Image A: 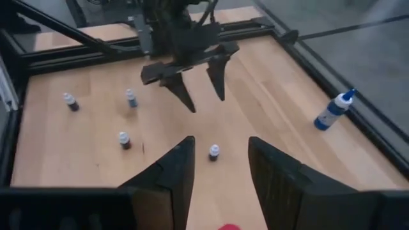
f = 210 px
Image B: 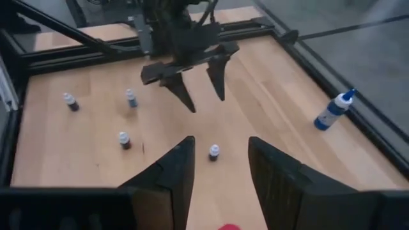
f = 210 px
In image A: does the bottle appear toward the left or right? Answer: Right.
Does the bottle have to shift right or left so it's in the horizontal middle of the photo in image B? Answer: Left.
